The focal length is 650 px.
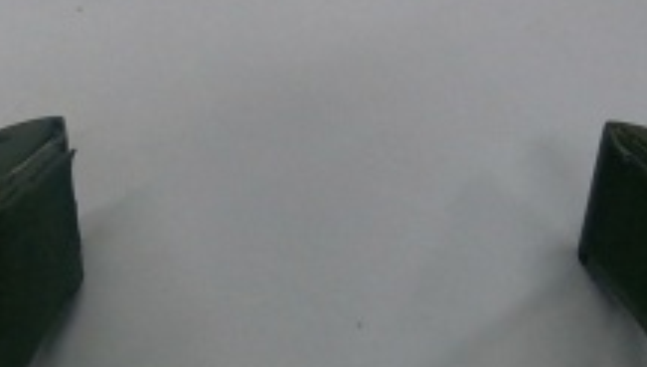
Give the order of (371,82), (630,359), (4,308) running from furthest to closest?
1. (371,82)
2. (630,359)
3. (4,308)

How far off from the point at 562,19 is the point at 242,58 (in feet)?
0.221

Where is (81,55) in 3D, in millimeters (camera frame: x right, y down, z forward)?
(-48, -25, 125)

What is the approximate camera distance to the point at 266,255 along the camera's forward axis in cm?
10.4

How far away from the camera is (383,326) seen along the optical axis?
99 mm

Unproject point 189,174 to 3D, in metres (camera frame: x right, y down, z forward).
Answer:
(-0.023, -0.002, 0.111)

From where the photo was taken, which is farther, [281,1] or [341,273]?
[281,1]

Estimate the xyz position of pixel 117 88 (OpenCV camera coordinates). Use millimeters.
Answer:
(-39, -18, 121)

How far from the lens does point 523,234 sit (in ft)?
0.358

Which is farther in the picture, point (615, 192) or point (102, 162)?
point (102, 162)

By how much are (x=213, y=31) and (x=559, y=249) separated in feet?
0.252

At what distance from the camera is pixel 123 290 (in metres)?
0.099

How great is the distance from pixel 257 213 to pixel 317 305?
0.74 inches

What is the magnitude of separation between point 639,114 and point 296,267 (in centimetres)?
7.2

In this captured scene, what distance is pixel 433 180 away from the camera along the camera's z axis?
114 millimetres

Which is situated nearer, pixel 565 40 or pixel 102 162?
pixel 102 162

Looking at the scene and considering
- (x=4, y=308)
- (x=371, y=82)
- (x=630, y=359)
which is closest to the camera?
(x=4, y=308)

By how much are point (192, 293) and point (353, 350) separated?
0.026 m

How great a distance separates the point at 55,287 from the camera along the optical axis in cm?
8.7

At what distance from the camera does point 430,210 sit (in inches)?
4.35

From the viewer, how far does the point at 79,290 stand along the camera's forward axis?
9.9 cm

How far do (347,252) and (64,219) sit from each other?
1.73 inches

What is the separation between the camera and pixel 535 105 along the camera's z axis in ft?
0.407
